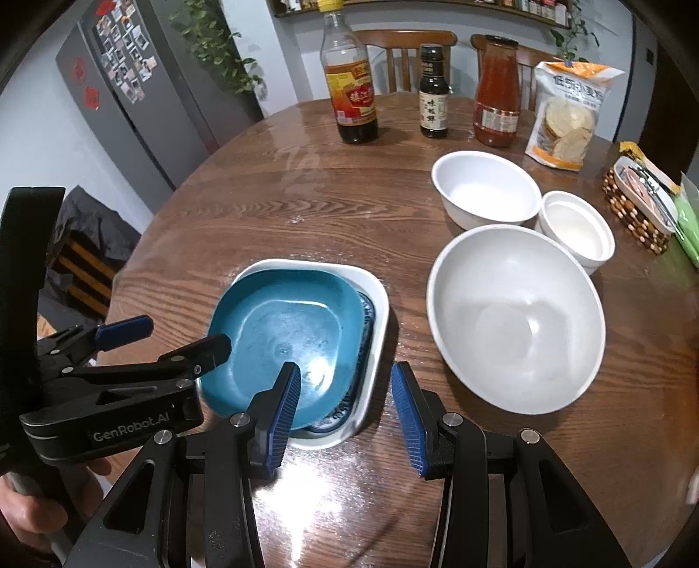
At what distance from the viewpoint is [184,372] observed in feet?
0.354

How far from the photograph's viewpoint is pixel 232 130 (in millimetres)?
1074

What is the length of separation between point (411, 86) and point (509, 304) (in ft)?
3.891

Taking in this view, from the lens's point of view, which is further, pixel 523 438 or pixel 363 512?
pixel 363 512

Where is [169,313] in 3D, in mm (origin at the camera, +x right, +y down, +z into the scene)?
(-216, 17, 276)

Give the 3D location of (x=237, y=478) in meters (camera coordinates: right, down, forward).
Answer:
(-0.028, 0.045, 0.053)

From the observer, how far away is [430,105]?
308 mm

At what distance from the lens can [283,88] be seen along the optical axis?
3.385ft

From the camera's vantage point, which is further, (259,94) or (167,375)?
(259,94)

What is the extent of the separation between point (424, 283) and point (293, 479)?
0.201 meters

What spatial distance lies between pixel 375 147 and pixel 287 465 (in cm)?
41.8

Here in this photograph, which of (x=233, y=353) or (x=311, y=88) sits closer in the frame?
(x=233, y=353)

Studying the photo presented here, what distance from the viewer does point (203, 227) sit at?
0.343 metres

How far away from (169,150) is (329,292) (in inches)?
53.29

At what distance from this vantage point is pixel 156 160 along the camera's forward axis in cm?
102.5

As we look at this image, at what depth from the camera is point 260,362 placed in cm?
21.2

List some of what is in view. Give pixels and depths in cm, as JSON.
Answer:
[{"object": "blue plate", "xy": [284, 341], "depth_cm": 21.9}, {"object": "white square plate", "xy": [376, 302], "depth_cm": 21.2}]

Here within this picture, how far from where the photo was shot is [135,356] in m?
0.255
